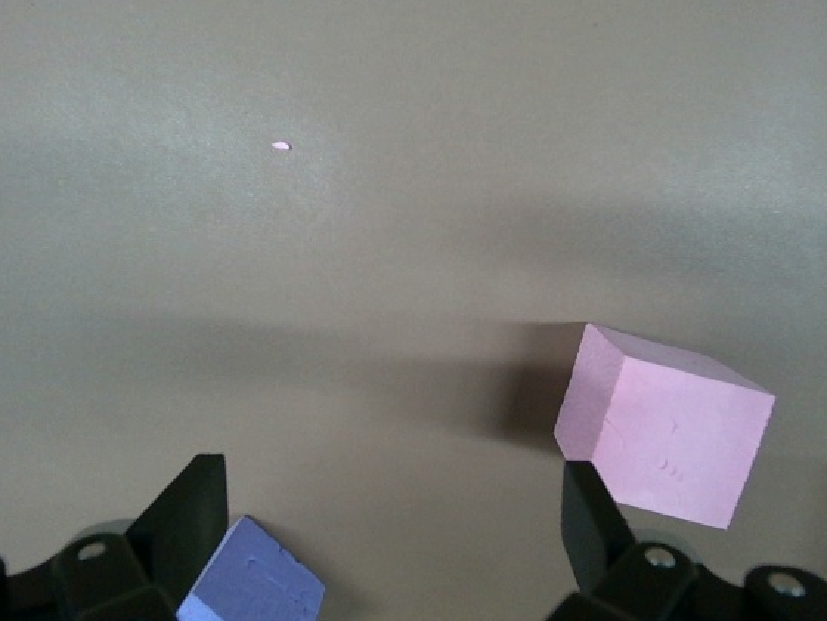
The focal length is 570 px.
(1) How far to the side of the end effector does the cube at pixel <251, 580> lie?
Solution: Left 0.074 m.
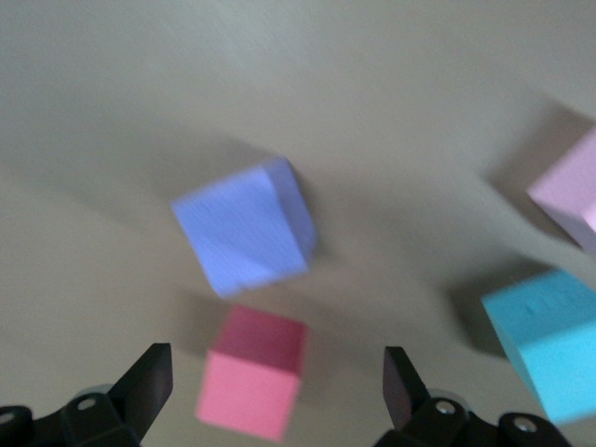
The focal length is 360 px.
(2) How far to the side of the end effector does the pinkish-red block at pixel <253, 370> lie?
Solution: Left 0.020 m.
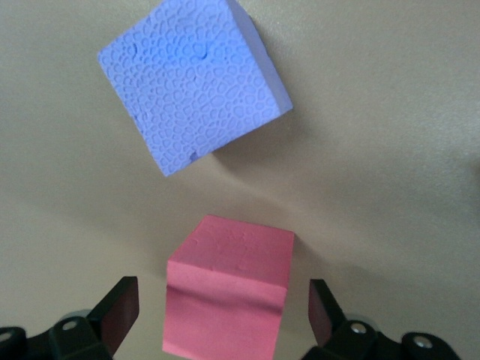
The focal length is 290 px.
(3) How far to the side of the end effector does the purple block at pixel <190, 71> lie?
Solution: Left 0.010 m.
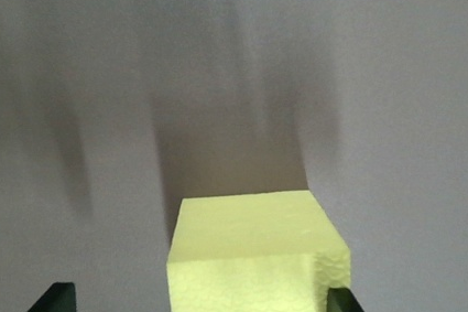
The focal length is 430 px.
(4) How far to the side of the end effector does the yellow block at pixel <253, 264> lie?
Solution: Right 0.018 m.
